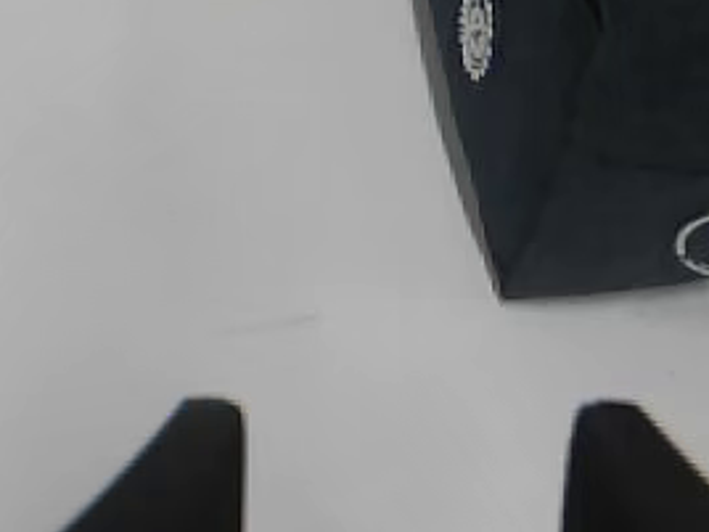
How far would I have to move to get from the point at (273, 281) to the point at (369, 170) in a straight line in meters? Digits only. 0.048
Which is at a greater distance from the camera, the point at (186, 154) or the point at (689, 191)? point at (186, 154)
What distance separates the point at (546, 133) from the camera in meters? Digits only. 0.334
how far between the point at (93, 9) and the point at (54, 236)
I need it in meters. Digits only. 0.096
Determine the distance from the point at (546, 133) to the point at (689, 191). I need it in meters. Digits only. 0.041
